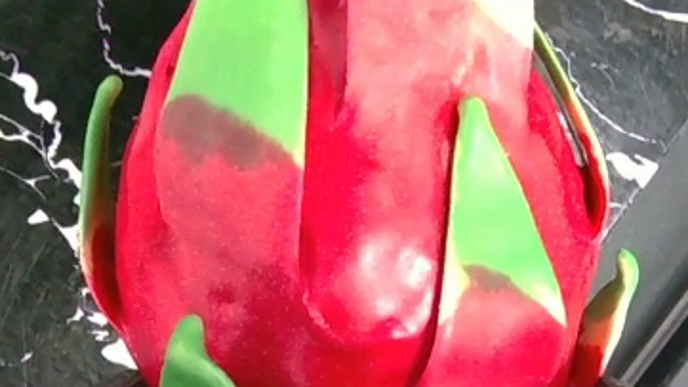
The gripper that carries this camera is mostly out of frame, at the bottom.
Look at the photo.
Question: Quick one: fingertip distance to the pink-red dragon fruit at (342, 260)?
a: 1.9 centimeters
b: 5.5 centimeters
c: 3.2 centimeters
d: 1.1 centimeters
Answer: b

